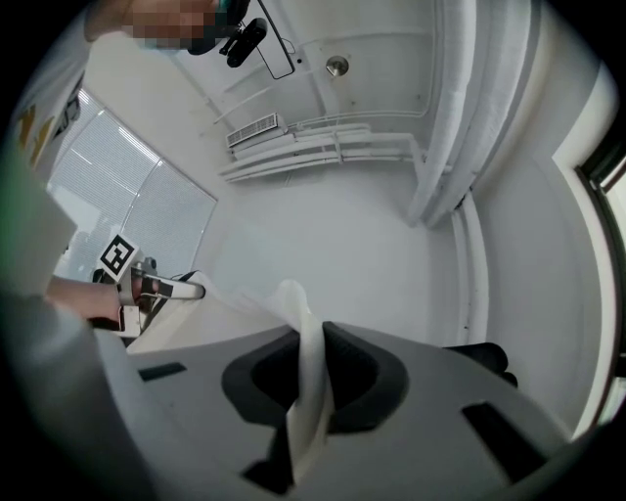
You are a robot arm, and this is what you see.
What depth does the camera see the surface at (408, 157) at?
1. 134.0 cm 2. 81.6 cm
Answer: 1
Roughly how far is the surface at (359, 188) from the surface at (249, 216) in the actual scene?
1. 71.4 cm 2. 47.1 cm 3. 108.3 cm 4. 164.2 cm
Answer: 4
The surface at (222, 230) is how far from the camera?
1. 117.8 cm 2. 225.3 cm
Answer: 2
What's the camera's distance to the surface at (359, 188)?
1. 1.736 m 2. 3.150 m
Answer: 1
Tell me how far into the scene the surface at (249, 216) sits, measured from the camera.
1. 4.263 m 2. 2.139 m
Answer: 2
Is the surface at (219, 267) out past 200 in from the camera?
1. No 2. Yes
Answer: 1
